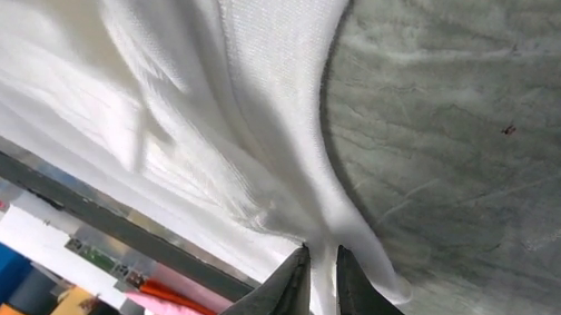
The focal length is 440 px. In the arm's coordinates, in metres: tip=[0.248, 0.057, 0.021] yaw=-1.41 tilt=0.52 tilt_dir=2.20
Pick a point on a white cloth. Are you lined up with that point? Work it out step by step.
White cloth: pixel (155, 67)
Where the gripper would land: (324, 255)
Offset right in the picture ≈ -0.038 m
Offset up in the picture ≈ 0.072 m
Picture right, in the arm's axes = (cos(yaw), sin(yaw)) = (cos(-1.41), sin(-1.41)) = (0.160, -0.987)
Picture up, in the arm's axes = (-sin(yaw), cos(yaw)) = (0.987, 0.160)
Move = offset right * picture right + offset up * picture up = -0.038 * (0.160, -0.987) + 0.072 * (0.987, 0.160) = (0.065, 0.049) m
Goal = tip + move = (0.248, 0.057) + (0.065, 0.049) = (0.313, 0.106) m
Length of the move = sqrt(0.065^2 + 0.049^2) = 0.081 m
Lined up (within 0.02 m)? 0.081 >= 0.02, so no
